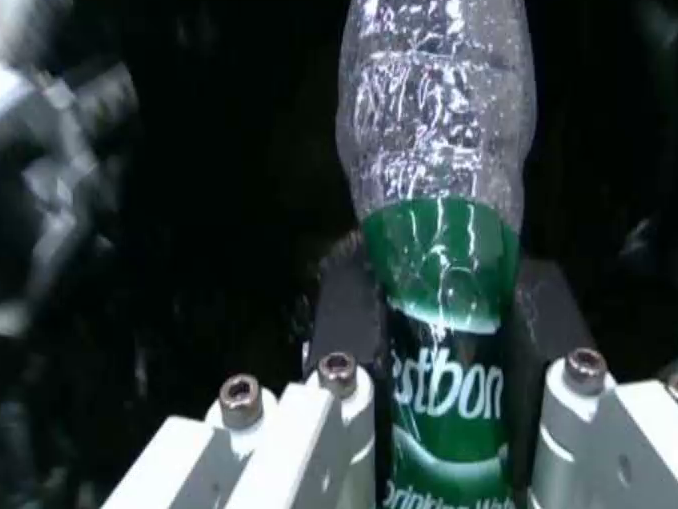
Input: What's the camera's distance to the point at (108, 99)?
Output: 187 mm
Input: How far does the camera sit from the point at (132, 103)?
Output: 196 mm
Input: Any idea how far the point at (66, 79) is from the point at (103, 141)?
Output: 19 mm
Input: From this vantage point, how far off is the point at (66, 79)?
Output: 176 mm
